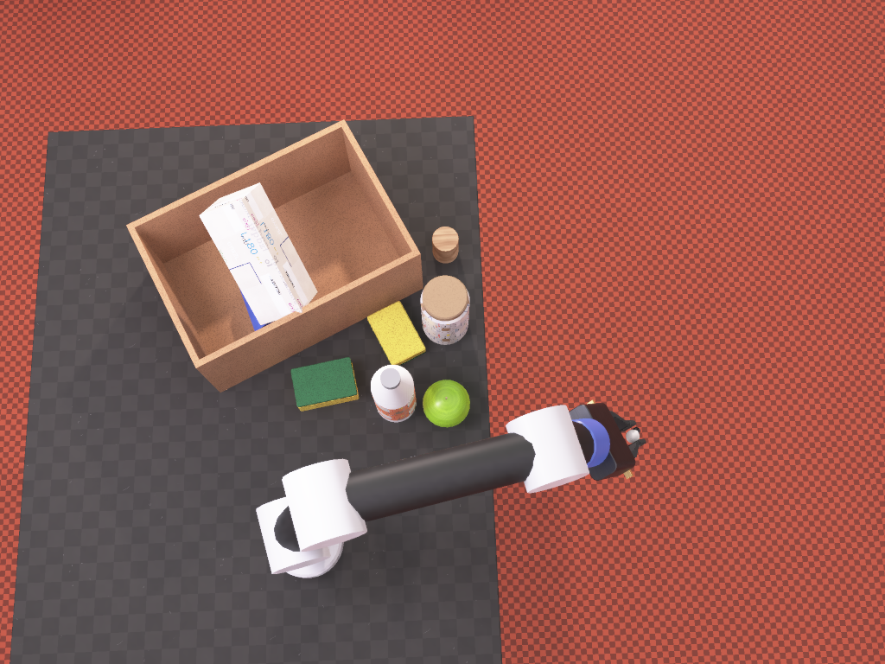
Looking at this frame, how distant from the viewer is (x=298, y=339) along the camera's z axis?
164.0 centimetres

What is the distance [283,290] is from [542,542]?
47.13 inches

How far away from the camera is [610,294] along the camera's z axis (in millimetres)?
2635

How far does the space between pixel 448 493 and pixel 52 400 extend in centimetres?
76.4

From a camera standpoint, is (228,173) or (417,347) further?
(228,173)

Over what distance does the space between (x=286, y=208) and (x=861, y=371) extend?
1.587 metres

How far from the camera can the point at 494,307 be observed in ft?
8.619

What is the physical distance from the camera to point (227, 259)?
152.9cm

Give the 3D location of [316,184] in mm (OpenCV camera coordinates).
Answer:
(-218, -256, 1766)

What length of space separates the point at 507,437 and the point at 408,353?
15.35 inches

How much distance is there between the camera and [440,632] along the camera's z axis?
157.9 cm

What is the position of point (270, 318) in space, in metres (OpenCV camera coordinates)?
(-0.263, -0.021, 1.561)

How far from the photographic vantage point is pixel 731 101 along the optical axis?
2.783 metres

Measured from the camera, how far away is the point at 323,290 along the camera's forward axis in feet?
5.666

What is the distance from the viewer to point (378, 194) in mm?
1606

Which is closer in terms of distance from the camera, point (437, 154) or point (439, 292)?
point (439, 292)

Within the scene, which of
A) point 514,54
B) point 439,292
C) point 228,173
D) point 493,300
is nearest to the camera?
point 439,292
